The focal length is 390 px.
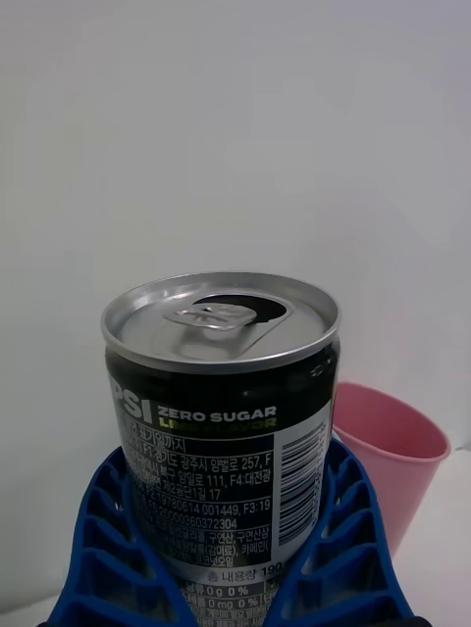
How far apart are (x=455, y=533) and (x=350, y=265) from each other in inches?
19.54

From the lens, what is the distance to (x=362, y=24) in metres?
0.356

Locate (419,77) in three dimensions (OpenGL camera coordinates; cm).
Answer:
(20.1, 25.9, -41.5)

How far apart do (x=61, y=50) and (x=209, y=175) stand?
0.131 metres

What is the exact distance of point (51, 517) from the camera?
1.147 ft

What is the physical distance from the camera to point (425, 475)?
1.286ft

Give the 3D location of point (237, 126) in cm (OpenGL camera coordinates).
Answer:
(0.3, 15.9, -32.3)

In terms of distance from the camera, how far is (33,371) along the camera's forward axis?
0.298 m

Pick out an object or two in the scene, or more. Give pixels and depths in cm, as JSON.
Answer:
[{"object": "pink bin", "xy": [388, 460], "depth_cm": 37.3}]

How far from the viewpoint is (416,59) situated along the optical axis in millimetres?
404

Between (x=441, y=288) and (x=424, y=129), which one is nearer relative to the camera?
(x=424, y=129)

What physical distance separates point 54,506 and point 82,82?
1.138 ft

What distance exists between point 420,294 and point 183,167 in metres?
0.397

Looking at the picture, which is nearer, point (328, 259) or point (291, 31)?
point (291, 31)

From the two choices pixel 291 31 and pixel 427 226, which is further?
pixel 427 226

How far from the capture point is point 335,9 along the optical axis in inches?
13.25

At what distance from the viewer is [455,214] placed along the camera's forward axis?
1.725ft

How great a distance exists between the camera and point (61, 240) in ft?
0.913
